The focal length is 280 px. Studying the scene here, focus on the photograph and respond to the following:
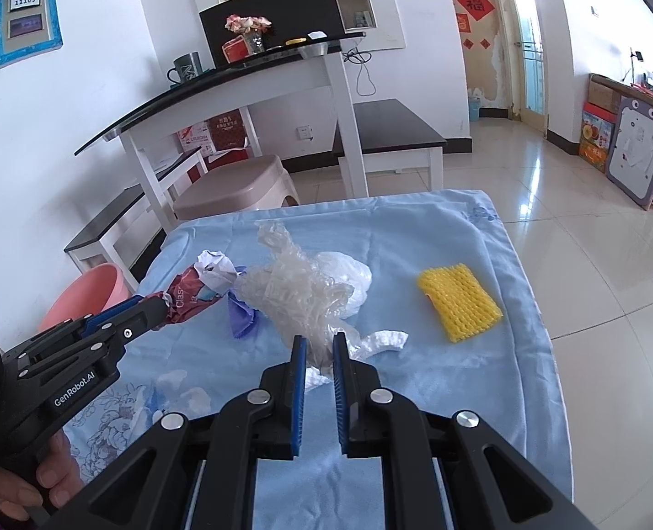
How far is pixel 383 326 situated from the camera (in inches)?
9.82

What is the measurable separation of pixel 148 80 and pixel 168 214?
134.6cm

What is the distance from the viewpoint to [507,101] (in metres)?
2.269

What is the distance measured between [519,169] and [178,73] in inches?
76.14

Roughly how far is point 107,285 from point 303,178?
5.065 feet

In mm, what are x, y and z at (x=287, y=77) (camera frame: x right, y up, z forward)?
(-84, 422, 526)

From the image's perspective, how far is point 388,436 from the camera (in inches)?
2.48

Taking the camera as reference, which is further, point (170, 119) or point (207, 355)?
point (170, 119)

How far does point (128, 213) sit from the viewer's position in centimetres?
89.2

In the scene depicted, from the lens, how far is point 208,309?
0.311 meters

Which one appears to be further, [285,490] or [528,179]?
[528,179]

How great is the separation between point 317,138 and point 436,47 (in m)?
1.037

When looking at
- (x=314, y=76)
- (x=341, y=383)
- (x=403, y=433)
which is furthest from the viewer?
(x=314, y=76)

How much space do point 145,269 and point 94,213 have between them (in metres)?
0.446

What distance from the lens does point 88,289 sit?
399 mm

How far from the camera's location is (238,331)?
0.267 metres

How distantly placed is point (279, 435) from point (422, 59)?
75.74 inches

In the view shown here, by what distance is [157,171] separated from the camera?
1.240 meters

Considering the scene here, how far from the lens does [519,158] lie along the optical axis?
5.207ft

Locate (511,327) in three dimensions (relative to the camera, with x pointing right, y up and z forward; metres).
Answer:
(0.165, -0.054, 0.206)

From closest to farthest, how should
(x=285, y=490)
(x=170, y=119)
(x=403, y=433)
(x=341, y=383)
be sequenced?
(x=403, y=433)
(x=341, y=383)
(x=285, y=490)
(x=170, y=119)

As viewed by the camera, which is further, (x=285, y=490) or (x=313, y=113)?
(x=313, y=113)

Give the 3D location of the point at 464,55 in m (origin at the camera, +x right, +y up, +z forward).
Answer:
(1.442, 2.162, 2.045)
